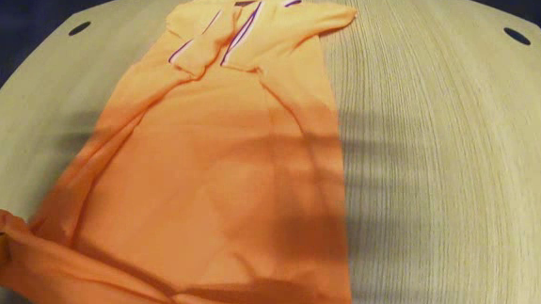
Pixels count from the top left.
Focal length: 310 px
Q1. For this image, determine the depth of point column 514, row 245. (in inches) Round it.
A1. 6 in

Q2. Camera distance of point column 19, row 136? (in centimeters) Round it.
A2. 27 cm

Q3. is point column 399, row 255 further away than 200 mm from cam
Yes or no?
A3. no

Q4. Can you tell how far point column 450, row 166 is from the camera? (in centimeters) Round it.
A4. 19 cm

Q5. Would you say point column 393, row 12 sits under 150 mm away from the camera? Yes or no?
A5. no

